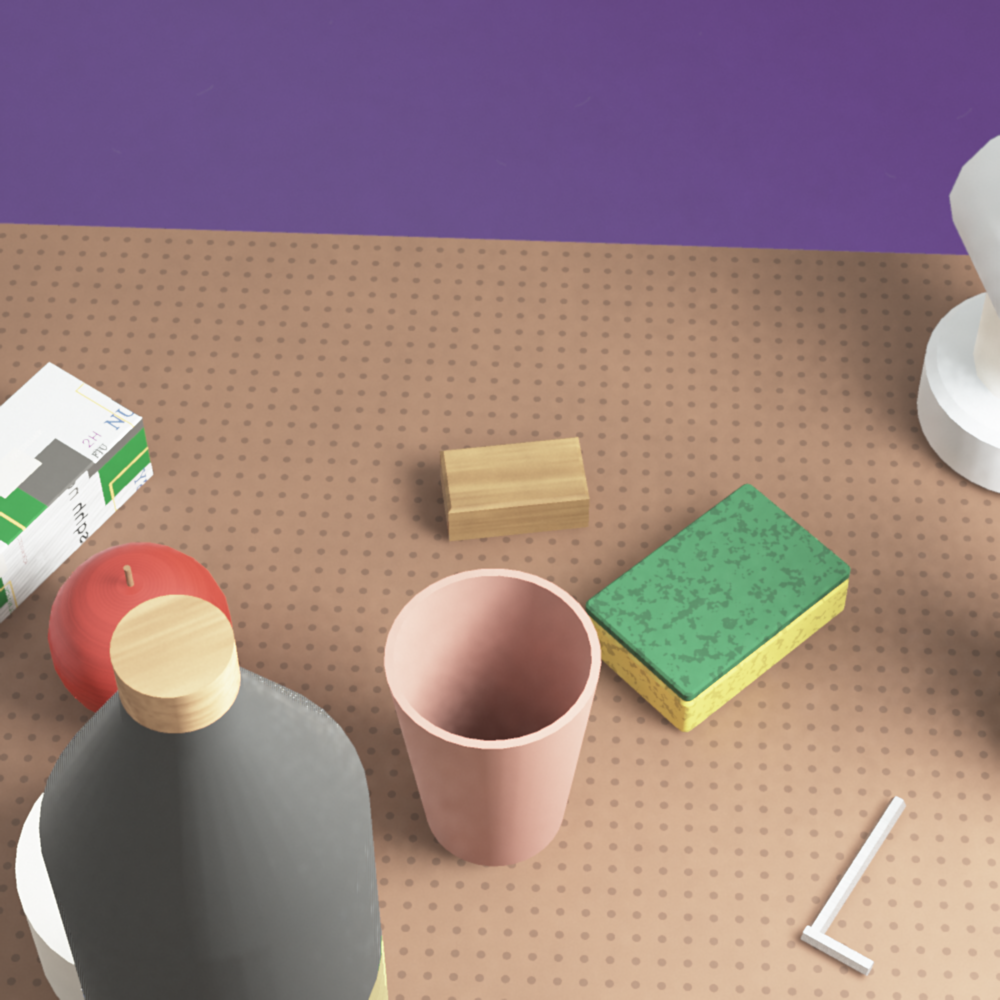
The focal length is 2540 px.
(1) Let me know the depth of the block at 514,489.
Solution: approximately 101 cm
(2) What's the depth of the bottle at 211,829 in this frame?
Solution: approximately 63 cm
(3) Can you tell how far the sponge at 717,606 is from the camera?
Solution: approximately 97 cm
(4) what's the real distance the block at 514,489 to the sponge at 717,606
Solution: approximately 10 cm
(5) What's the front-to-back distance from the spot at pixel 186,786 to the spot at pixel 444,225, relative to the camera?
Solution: approximately 175 cm
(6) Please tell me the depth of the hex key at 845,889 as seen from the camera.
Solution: approximately 92 cm
